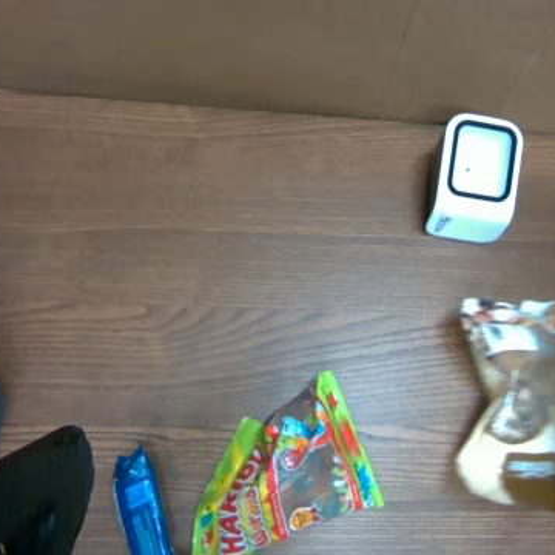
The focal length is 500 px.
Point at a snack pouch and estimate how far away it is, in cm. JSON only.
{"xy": [293, 477], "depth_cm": 44.4}
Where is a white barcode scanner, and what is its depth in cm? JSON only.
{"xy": [481, 144], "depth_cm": 55.1}
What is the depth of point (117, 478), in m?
0.091
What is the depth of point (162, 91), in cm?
59.7
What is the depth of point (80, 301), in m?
0.516
